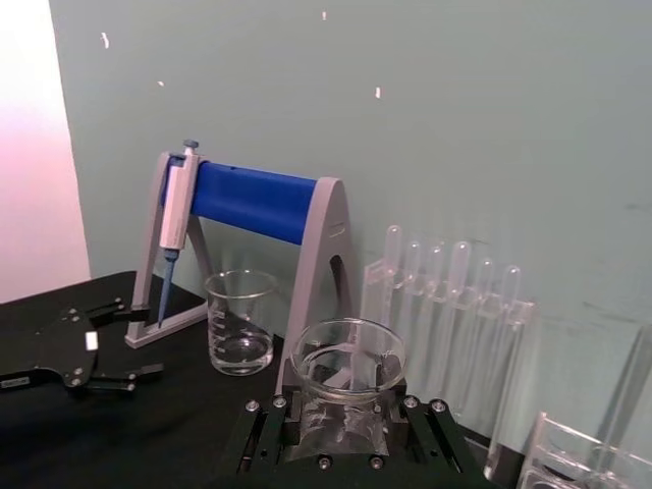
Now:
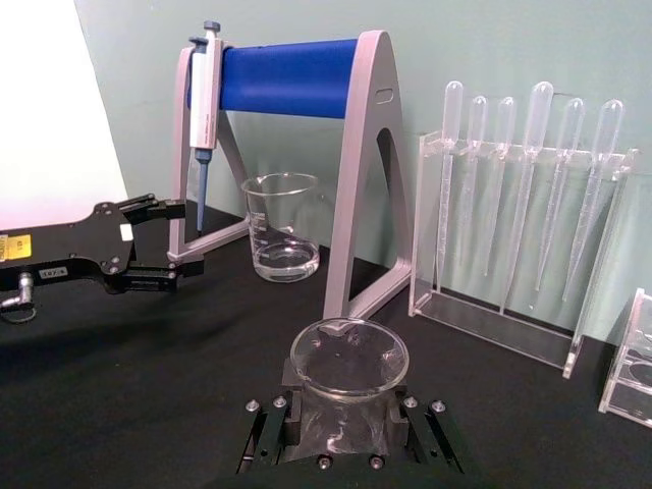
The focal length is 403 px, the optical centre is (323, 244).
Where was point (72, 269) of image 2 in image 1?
[34, 377]
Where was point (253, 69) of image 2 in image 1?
[224, 186]
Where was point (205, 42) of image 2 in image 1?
[183, 157]
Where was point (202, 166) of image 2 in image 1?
[169, 263]
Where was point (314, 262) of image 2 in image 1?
[268, 354]
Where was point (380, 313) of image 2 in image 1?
hidden
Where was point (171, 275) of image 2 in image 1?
[130, 387]
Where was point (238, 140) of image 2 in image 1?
[206, 232]
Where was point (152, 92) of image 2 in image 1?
[127, 170]
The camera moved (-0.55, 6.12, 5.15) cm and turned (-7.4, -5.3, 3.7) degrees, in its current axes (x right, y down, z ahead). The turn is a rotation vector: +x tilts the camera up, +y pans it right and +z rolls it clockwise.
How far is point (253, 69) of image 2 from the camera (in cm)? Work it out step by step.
In image 1: (224, 186)
Lens distortion: small
Corrected for the turn = (224, 186) rotated by (7.4, 5.3, -3.7) degrees = (256, 139)
Disparity in y = 139 − 69 = 70 px
Pixels from centre = 139 − 244 = -105 px
Depth = (focal length × move down − pixels from centre × move ahead) / disparity = (403 × 6.12 − (-105) × 5.15) / 70 = (2466.36 − (-540.75)) / 70 = 3007.11 / 70 = 43.0 cm
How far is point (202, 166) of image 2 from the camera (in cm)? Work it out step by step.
In image 1: (169, 263)
Lens distortion: small
Corrected for the turn = (169, 263) rotated by (7.4, 5.3, -3.7) degrees = (210, 220)
Disparity in y = 220 − 166 = 54 px
Pixels from centre = 220 − 244 = -24 px
Depth = (focal length × move down − pixels from centre × move ahead) / disparity = (403 × 6.12 − (-24) × 5.15) / 54 = (2466.36 − (-123.6)) / 54 = 2589.96 / 54 = 48.0 cm
